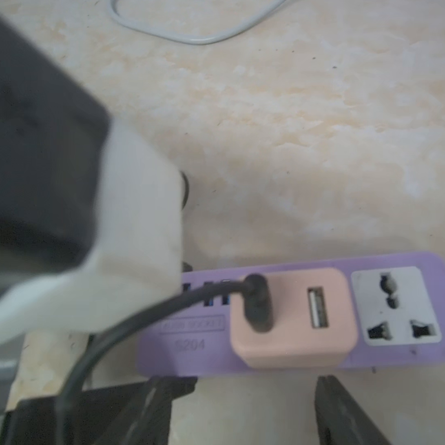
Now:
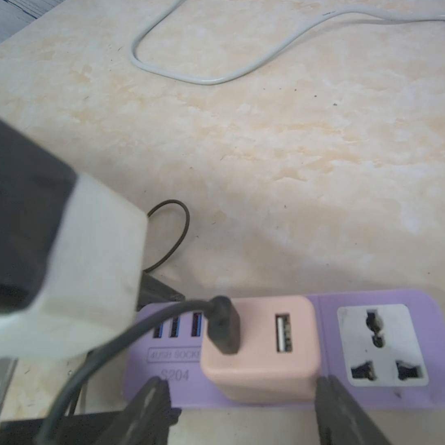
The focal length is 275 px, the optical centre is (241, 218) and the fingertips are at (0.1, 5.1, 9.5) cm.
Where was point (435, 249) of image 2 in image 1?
[436, 211]
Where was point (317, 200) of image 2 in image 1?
[320, 166]
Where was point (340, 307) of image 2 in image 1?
[354, 271]
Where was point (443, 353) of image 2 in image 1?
out of view
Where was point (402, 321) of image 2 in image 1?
[415, 282]
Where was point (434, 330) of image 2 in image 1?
out of view
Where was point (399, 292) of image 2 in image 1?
[411, 255]
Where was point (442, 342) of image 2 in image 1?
out of view
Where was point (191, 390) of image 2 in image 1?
[208, 360]
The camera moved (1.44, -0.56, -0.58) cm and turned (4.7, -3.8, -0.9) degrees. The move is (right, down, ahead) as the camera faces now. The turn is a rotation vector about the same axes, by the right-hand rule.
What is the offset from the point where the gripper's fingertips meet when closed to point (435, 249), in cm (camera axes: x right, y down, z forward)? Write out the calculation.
Same point in image 1: (436, 211)
Lens distortion: small
Without the rotation = (436, 211) rotated by (-4.7, 3.8, 0.9) degrees = (465, 237)
Shift in x = 465 - 435 = 30 px
Pixels from centre = 465 - 241 = 224 px
Depth = (focal length × move right - pixels from centre × move ahead) / shift = (275 × 1.44 - 224 × (-0.58)) / 30 = (396 - (-129.92)) / 30 = 525.92 / 30 = 17.5 cm
Right of the camera ≈ 12.3 cm
Down from the camera ≈ 1.8 cm
Offset = (right, down, depth) - fingertips = (12.3, 1.8, 17.5) - (0.1, 5.1, 9.5) = (12.2, -3.3, 8.0) cm
Between the fingers? no
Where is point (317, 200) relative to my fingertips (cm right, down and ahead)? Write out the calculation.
Same point in image 1: (320, 166)
Lens distortion: small
Without the rotation = (320, 166) rotated by (-4.7, 3.8, 0.9) degrees = (340, 190)
Shift in x = 340 - 317 = 23 px
Pixels from centre = 340 - 241 = 99 px
Depth = (focal length × move right - pixels from centre × move ahead) / shift = (275 × 1.44 - 99 × (-0.58)) / 23 = (396 - (-57.42)) / 23 = 453.42 / 23 = 19.7 cm
Right of the camera = (x - centre x) × depth / focal length = (317 - 241) × 19.7 / 275 = 5.4 cm
Down from the camera = (y - centre y) × depth / focal length = (200 - 218) × 19.7 / 275 = -1.3 cm
Offset = (right, down, depth) - fingertips = (5.4, -1.3, 19.7) - (0.1, 5.1, 9.5) = (5.3, -6.4, 10.2) cm
Between the fingers? no
